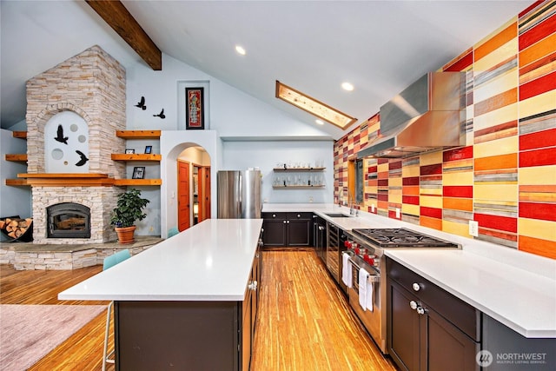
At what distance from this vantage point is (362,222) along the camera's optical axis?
319cm

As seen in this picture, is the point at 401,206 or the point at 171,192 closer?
the point at 401,206

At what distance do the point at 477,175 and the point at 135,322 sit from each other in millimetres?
2375

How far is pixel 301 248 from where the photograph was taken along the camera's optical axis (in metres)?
4.87

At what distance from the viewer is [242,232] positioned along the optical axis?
2.55m

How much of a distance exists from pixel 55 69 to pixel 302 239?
580 centimetres

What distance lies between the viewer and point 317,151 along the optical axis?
5.56m

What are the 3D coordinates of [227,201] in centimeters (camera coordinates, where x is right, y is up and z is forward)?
(-106, -33, 488)

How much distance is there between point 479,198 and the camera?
5.56 feet

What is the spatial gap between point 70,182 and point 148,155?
4.68 ft

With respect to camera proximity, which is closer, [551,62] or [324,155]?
[551,62]

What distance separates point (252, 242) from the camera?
2.09 metres

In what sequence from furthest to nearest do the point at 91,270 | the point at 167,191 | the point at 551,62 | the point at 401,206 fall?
1. the point at 167,191
2. the point at 91,270
3. the point at 401,206
4. the point at 551,62

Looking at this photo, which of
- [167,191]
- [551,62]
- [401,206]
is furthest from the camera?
[167,191]

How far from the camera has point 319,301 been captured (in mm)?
2838

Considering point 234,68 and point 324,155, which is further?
point 324,155

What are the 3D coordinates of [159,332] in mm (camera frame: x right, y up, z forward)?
(-596, -738, 1172)

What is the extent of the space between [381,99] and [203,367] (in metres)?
3.12

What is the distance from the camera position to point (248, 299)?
1.49m

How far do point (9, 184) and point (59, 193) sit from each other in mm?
1179

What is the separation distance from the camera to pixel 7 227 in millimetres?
4469

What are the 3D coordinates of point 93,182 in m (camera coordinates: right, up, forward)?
(-3.54, 0.05, 4.46)

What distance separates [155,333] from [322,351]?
1462 mm
